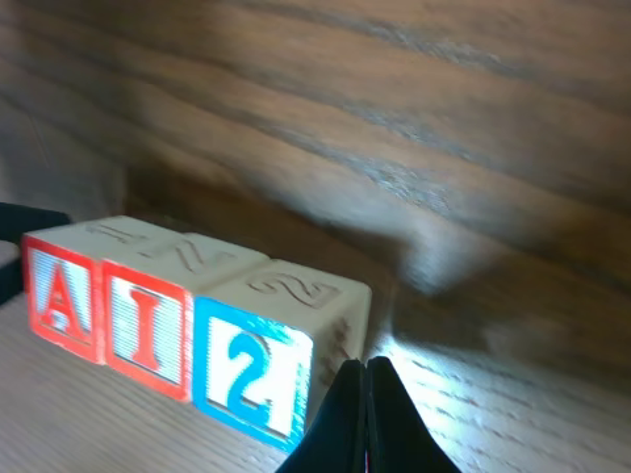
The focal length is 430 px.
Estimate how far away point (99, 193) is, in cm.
14.2
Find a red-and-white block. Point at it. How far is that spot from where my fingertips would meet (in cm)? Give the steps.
Where the fingertips would meet: pixel (359, 391), depth ≈ 9.5 cm
Red-and-white block: pixel (65, 250), depth ≈ 10.8 cm
Forward = object depth - fingertip depth = 10.8 - 9.5 = 1.3 cm
Right of the fingertips ≈ -7.5 cm
Down from the fingertips ≈ -3.1 cm
Straight-line distance = √(forward² + right² + down²) = √(1.3² + (-7.5)² + (-3.1)²) = 8.2 cm
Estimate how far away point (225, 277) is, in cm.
10.1
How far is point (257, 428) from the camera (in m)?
0.091
